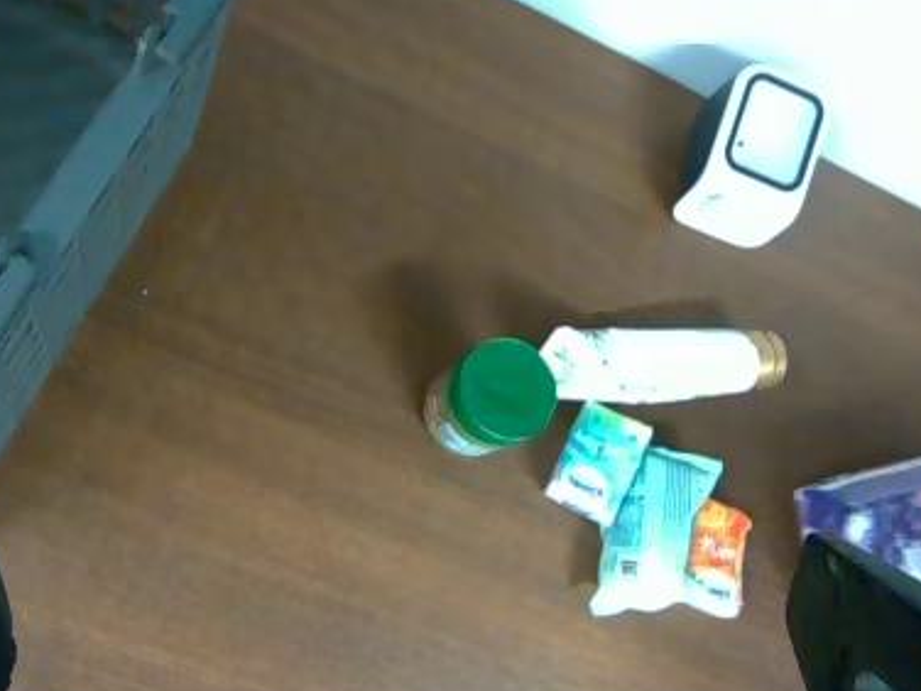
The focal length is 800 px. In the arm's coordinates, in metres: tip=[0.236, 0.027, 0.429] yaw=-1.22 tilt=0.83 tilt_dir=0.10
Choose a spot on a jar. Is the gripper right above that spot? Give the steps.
Jar: pixel (491, 395)
Spot straight below the gripper: (213, 583)
Error right in the image ~ 0.157 m
Error up in the image ~ 0.114 m
Image right, in the arm's axes = (cos(yaw), sin(yaw)) = (cos(-1.22), sin(-1.22)) = (0.344, -0.939)
Image up, in the arm's axes = (-sin(yaw), cos(yaw)) = (0.939, 0.344)
Move = error right * image right + error up * image up = 0.157 * (0.344, -0.939) + 0.114 * (0.939, 0.344) = (0.161, -0.108) m
Goal = tip + move = (0.236, 0.027) + (0.161, -0.108) = (0.397, -0.081) m
Distance to move = sqrt(0.161**2 + (-0.108)**2) = 0.194 m
Lined up (within 0.02 m)? 0.194 >= 0.02, so no
